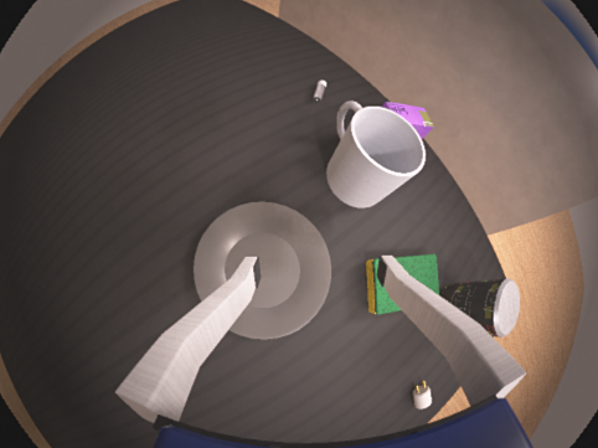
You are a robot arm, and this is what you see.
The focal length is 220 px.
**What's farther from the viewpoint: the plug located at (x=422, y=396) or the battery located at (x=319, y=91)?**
My answer is the battery.

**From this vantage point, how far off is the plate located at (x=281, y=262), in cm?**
Looks like 24.2 cm.

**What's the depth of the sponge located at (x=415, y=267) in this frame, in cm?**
24.2 cm or so.

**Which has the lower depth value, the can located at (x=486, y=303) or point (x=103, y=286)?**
It's the can located at (x=486, y=303).

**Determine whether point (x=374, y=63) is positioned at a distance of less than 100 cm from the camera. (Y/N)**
Y

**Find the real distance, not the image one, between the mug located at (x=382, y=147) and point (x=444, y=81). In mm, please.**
Looks like 494 mm.

